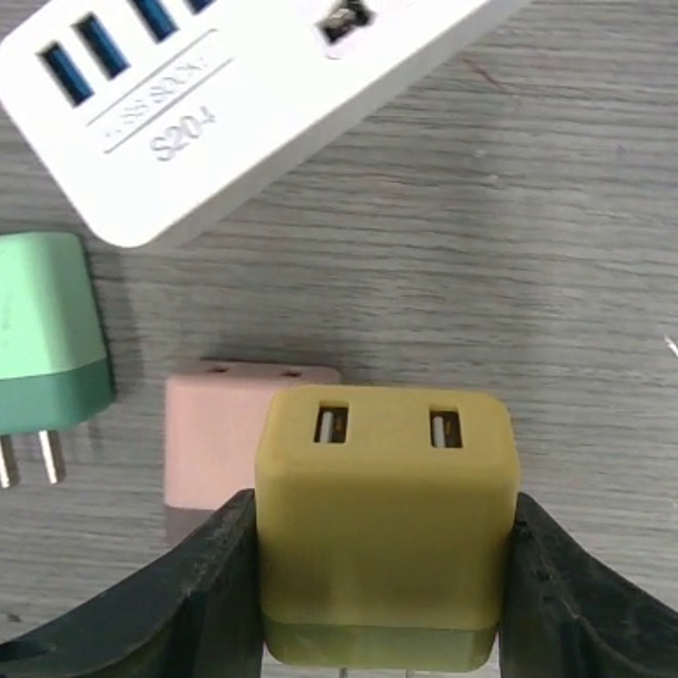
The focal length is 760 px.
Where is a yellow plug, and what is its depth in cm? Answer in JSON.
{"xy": [385, 469], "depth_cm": 11.3}
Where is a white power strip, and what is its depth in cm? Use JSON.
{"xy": [173, 97], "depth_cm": 15.3}
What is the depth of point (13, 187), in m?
0.189
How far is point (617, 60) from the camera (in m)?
0.175
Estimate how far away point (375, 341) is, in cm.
19.5
